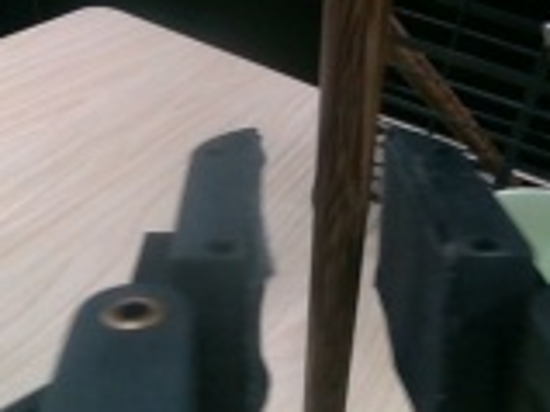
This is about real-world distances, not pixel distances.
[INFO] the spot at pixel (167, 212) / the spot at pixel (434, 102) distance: 6.6 inches.
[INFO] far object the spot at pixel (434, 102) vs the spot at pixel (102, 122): The spot at pixel (102, 122).
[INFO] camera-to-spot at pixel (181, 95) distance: 22.1 inches.
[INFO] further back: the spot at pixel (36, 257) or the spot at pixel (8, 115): The spot at pixel (8, 115).
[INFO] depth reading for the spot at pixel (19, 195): 17.1 inches.
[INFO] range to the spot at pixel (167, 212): 17.5 inches.
